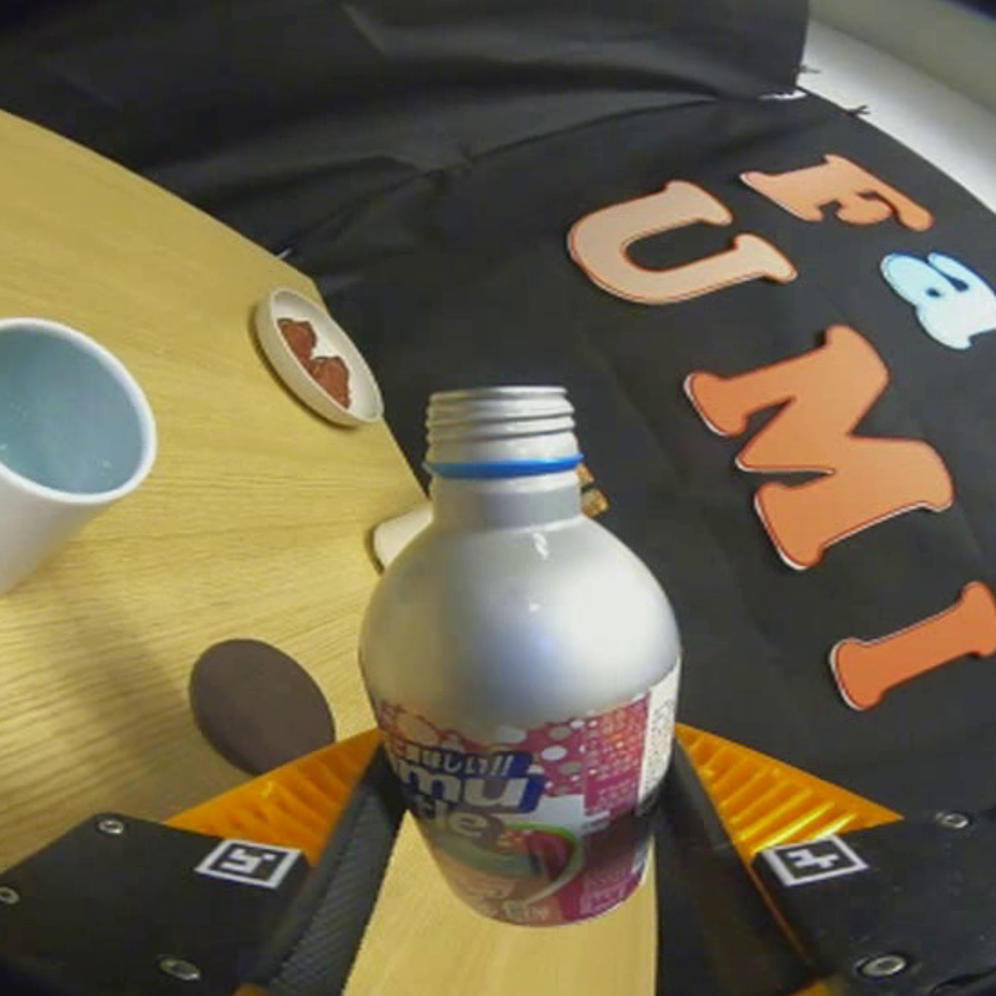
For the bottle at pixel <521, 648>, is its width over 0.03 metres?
Yes
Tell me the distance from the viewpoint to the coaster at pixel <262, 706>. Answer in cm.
Its depth is about 27 centimetres.
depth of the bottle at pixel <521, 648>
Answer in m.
Approximately 0.10 metres.
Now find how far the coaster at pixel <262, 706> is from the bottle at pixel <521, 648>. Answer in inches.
About 9 inches.
